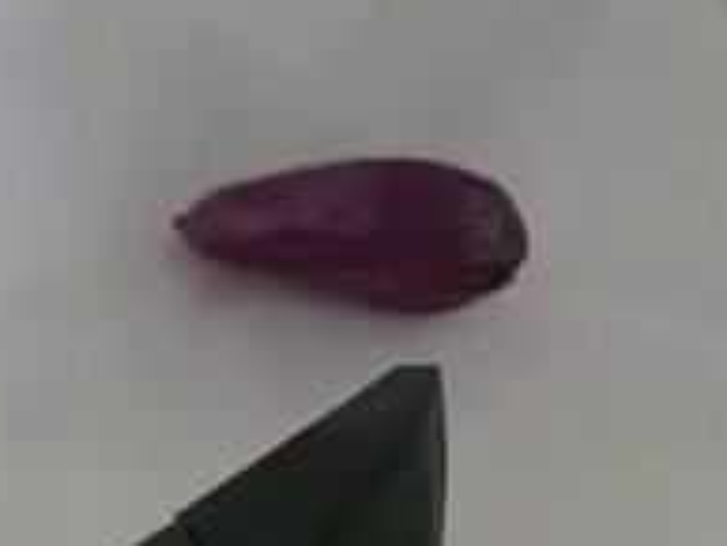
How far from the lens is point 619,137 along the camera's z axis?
0.875 ft

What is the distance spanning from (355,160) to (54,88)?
2.05 inches

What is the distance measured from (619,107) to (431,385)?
182 mm

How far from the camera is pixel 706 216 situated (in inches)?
10.59

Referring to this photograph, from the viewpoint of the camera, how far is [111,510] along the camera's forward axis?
0.19 meters

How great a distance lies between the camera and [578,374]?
0.24m

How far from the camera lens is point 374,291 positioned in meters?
0.22

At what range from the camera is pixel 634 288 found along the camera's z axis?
252 mm

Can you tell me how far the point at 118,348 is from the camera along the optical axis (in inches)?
8.04

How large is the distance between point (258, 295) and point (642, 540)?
0.09 meters

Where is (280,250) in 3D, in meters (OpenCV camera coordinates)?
(-0.013, -0.004, 0.208)

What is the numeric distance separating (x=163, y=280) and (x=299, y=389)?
29mm

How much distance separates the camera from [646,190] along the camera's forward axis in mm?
264

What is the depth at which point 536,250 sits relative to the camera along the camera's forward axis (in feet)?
0.81

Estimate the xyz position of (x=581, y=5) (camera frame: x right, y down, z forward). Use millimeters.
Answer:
(51, -62, 277)

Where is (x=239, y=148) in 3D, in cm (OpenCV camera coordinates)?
(-2.1, -2.3, 22.6)
